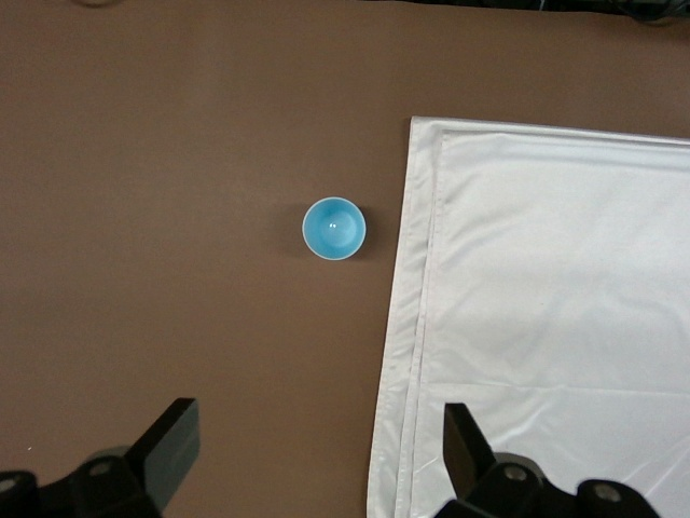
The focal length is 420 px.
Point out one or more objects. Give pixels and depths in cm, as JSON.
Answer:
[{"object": "blue cup", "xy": [333, 229], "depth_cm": 59.2}, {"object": "cloth", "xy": [561, 301], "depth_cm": 58.6}]

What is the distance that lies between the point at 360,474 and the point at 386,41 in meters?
0.621

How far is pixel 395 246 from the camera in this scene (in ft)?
1.941

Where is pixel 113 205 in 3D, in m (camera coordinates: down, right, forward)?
(-0.084, -0.340, 0.602)

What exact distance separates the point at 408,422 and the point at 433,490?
112 millimetres

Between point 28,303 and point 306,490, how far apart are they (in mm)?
497

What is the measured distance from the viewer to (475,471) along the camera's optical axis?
11.3 centimetres

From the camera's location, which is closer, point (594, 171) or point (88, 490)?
point (88, 490)

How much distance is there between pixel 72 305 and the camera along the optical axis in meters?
0.611

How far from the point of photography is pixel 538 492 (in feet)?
0.322

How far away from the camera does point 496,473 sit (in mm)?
105

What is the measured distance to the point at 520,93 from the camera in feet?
1.875

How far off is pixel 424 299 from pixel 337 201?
0.184 m

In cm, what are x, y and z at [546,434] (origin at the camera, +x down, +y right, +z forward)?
(24.7, 28.6, 60.0)

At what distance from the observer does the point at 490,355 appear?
0.595 meters

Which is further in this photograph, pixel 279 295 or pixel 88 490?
pixel 279 295

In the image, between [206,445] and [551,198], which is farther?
[206,445]

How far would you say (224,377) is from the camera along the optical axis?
2.006 feet
